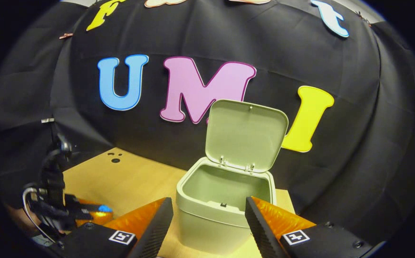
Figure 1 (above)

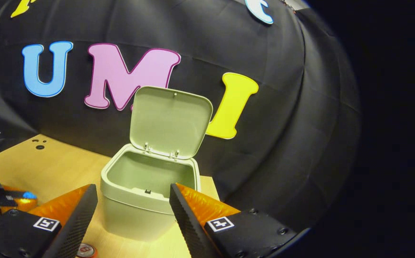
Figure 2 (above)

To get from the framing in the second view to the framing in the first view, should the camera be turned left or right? Left
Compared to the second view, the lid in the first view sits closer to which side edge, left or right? Right
